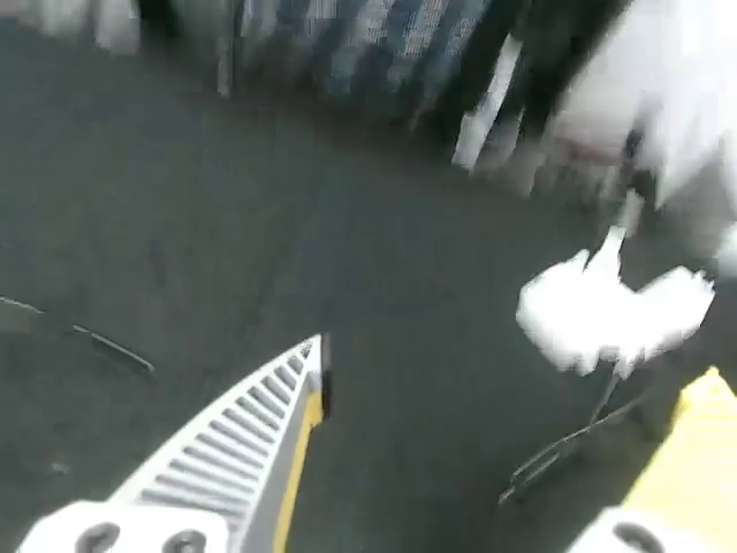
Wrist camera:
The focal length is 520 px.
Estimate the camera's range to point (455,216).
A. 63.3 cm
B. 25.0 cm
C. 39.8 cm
C.
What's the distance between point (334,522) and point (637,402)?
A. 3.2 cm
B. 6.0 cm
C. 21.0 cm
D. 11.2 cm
C.
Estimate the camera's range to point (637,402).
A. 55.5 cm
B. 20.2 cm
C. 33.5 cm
C.
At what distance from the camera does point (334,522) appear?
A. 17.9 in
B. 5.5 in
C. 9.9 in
C.
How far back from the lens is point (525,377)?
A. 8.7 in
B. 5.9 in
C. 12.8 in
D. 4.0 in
C.
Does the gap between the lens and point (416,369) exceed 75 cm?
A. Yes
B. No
B.
